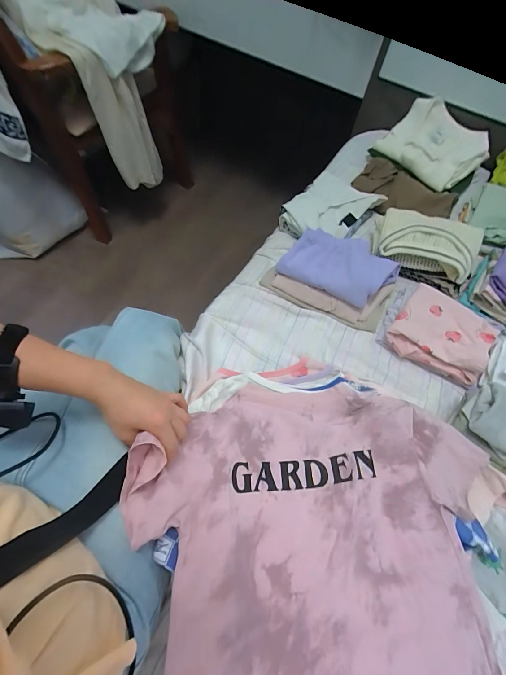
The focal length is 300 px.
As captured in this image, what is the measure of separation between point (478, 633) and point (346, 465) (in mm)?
240

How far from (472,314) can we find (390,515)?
40.8 cm

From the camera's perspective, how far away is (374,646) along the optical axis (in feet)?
1.190

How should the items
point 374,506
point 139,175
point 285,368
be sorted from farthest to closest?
point 139,175 → point 285,368 → point 374,506

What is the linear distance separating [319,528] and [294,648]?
0.415 ft

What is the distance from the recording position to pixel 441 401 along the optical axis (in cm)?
55.4

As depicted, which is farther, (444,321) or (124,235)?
(124,235)

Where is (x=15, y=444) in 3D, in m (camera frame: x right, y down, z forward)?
(-0.315, 0.142, 0.403)

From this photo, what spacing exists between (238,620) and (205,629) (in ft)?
0.123

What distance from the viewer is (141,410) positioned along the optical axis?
35.6 cm

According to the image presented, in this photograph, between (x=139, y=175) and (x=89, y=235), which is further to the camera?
(x=89, y=235)

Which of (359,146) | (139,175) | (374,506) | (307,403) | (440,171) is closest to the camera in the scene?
(374,506)

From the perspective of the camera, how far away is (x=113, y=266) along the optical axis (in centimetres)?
141.3

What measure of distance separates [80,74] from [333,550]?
1248 millimetres

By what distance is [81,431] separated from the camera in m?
0.408

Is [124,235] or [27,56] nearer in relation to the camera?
[27,56]

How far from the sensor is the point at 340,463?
0.456 metres

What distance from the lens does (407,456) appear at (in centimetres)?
46.3

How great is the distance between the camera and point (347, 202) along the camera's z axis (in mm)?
737

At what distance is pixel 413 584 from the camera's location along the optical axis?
0.395 m

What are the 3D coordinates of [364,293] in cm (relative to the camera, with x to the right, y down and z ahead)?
(22.0, -8.7, 59.7)

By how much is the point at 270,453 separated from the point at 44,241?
1.280 m

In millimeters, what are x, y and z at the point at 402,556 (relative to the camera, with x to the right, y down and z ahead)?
(202, 296, 410)
